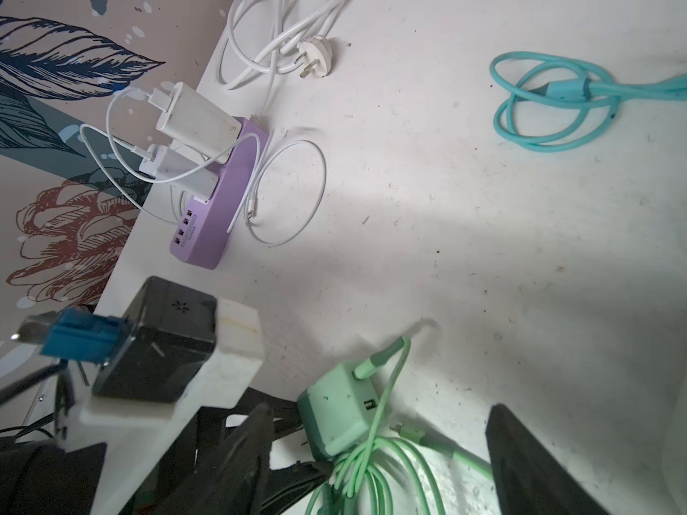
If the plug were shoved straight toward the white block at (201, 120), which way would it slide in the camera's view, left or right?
Left
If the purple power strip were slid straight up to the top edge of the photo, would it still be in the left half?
Yes
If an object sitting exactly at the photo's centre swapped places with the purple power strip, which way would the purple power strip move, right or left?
Right
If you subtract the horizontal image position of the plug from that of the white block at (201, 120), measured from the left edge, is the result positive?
No
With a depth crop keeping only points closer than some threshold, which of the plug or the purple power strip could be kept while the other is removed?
The plug
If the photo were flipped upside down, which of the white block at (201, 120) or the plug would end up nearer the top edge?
The plug
